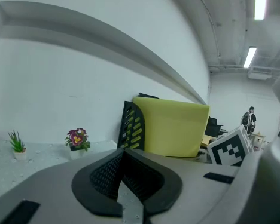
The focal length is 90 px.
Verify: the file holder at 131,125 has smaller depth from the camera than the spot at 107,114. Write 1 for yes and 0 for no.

1

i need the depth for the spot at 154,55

0.679 metres

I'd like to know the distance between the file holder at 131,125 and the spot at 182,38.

1.541 metres

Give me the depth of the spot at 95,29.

0.376 metres

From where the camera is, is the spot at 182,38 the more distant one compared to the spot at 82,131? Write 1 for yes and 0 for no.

1

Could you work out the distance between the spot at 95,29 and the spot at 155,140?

0.669 metres

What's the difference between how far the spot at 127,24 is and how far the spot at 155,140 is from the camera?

0.174 metres

